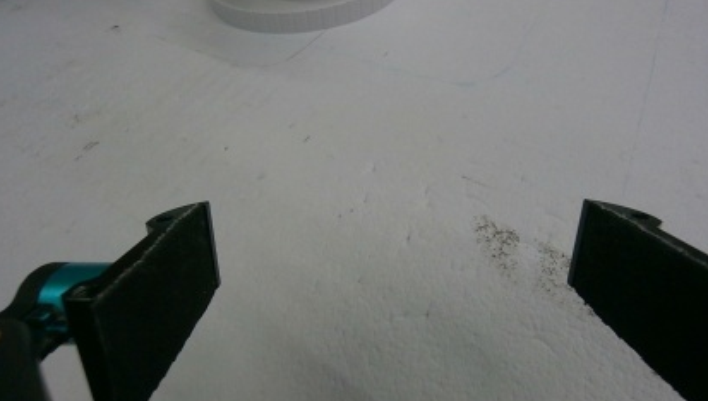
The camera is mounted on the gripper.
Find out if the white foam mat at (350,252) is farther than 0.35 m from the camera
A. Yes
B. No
B
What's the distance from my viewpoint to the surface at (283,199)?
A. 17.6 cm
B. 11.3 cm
A
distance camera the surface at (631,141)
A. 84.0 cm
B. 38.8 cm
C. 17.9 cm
C
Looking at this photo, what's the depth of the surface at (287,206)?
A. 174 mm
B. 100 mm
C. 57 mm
A
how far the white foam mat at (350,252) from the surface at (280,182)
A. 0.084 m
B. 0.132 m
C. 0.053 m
C
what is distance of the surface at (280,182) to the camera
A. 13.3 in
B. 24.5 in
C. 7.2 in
C
